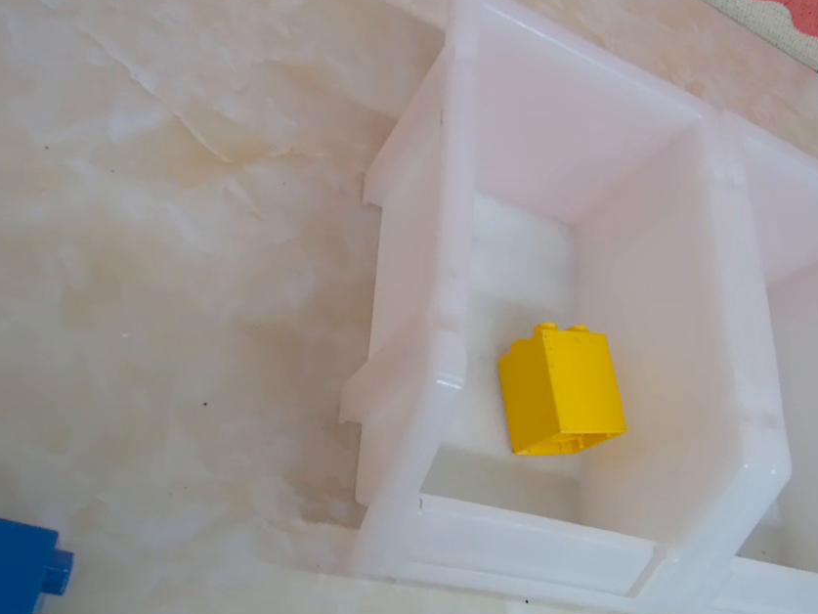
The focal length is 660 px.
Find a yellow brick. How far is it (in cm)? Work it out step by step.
Pixel: (561, 392)
Opposite edges: (502, 398), (616, 378)
Apparent size = √((616 - 502)² + (398 - 378)²) = 116 px
Actual size ≈ 4.4 cm
Depth = focal length · actual size / apparent size = 660 · 4.4 / 116 = 25.0 cm
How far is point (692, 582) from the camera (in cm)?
23.0
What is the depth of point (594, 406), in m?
0.248
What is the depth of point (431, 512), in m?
0.195
